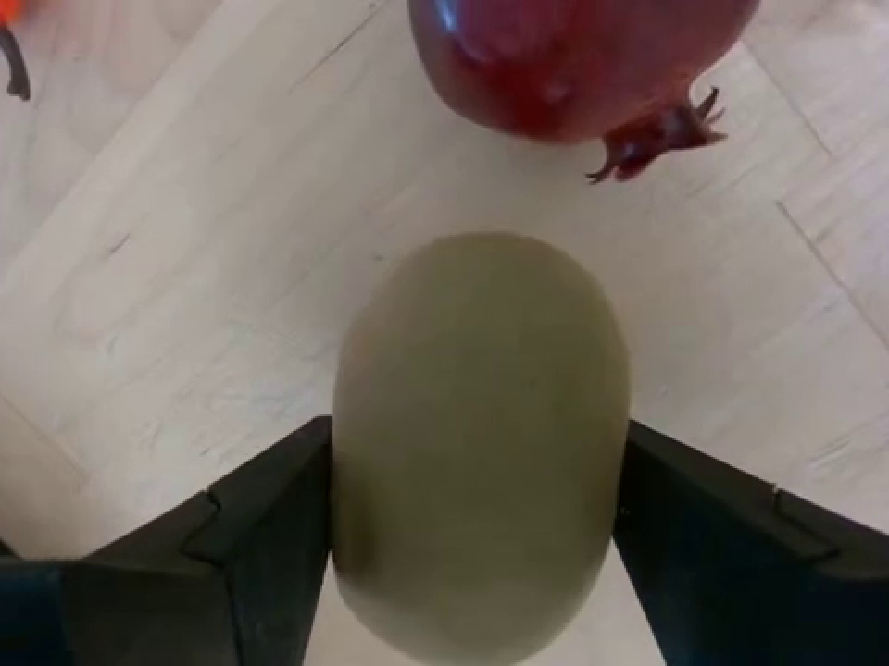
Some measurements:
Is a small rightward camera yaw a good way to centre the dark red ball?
Yes.
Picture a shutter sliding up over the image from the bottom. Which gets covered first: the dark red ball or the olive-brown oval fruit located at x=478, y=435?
The olive-brown oval fruit.
